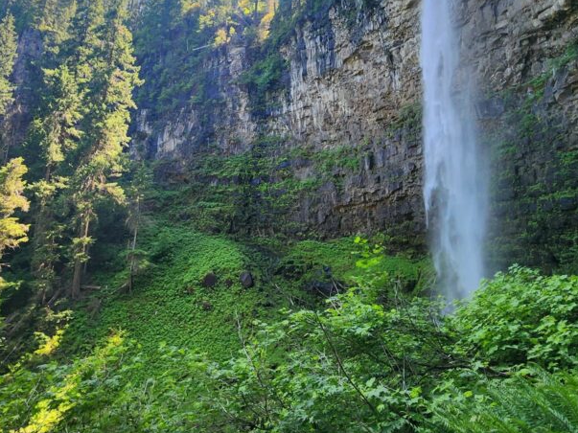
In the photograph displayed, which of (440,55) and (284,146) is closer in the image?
(440,55)

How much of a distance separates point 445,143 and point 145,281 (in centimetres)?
1481

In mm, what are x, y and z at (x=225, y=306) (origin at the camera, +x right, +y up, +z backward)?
(-2730, -3668, -17715)

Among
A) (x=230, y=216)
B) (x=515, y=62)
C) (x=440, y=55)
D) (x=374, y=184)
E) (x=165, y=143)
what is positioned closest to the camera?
(x=515, y=62)

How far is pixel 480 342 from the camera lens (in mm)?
4218

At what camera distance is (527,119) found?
45.7 feet

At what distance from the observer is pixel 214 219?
25.5 m

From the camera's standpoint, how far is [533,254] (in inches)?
527

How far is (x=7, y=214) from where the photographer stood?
16.6 metres

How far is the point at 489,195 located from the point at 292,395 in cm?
1370

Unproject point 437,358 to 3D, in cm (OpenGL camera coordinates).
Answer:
(138, -131, -417)

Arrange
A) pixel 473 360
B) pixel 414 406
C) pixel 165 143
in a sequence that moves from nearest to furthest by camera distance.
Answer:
1. pixel 414 406
2. pixel 473 360
3. pixel 165 143

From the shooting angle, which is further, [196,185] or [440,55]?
[196,185]

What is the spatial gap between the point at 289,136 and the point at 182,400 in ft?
74.5

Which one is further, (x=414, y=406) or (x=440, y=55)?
(x=440, y=55)

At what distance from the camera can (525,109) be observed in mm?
14037

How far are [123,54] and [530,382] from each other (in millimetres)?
25344

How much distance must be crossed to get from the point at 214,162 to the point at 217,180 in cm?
164

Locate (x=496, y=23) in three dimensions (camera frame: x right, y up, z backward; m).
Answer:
(7.40, 7.02, -14.84)

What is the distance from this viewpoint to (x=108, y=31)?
2397 cm

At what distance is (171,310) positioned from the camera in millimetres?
18093

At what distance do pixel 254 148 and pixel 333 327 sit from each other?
23.3 metres

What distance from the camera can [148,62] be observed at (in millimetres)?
35123
